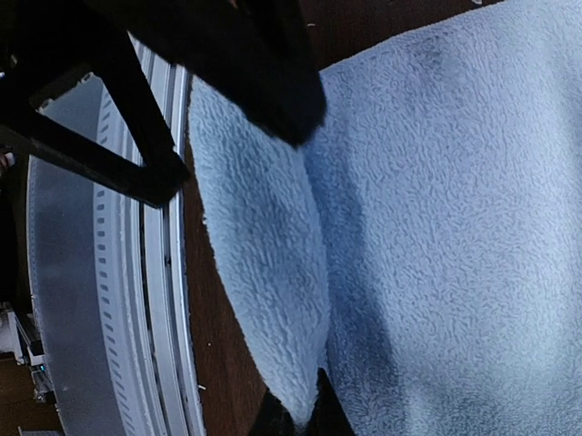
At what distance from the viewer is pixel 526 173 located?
0.072m

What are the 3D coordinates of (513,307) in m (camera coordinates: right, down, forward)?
(0.064, 0.027, 0.073)

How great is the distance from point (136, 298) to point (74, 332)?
0.189 meters

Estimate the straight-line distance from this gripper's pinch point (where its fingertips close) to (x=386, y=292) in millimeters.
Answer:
41

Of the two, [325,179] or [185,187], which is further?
[185,187]

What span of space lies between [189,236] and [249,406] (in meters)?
0.095

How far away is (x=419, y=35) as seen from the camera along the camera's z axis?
8.9 cm

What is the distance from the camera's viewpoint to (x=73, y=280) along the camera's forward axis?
0.266m

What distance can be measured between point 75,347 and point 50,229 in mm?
161

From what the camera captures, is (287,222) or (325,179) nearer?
(287,222)

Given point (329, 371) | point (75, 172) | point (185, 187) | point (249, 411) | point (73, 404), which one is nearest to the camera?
point (75, 172)

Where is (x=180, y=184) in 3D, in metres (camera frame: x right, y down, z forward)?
(-0.039, -0.011, 0.101)

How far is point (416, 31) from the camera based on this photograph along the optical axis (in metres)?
0.090

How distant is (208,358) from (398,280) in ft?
0.378

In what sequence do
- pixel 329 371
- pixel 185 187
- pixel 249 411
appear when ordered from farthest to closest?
1. pixel 185 187
2. pixel 249 411
3. pixel 329 371

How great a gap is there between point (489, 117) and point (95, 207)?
0.272 meters

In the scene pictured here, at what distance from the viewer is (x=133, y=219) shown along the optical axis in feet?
0.626

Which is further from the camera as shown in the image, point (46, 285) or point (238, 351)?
point (46, 285)

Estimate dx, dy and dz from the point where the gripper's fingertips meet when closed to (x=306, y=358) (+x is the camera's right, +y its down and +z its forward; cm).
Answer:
(0.1, -1.9, -2.1)

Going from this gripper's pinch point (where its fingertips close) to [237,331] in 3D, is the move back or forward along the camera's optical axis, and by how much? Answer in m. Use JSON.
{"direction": "forward", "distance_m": 0.047}

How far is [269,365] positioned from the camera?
6.9 cm

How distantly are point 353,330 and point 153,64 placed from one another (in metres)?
0.211

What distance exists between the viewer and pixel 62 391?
0.361 m

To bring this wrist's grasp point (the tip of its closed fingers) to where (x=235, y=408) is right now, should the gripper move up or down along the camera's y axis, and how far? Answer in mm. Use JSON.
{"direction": "down", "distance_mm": 49}

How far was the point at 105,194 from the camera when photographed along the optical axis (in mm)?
212

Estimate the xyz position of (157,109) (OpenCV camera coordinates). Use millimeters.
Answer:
(-48, -37, 96)

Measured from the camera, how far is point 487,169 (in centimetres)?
7.8
